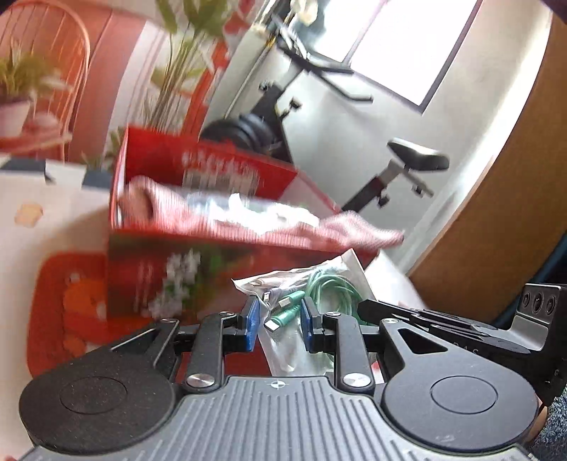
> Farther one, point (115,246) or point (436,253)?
point (436,253)
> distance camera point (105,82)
approx. 44.9cm
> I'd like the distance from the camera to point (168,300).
approx. 20.8cm
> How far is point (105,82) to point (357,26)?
approx. 127.4cm
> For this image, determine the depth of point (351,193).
approx. 111.8cm
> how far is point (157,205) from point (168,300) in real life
approx. 8.2cm
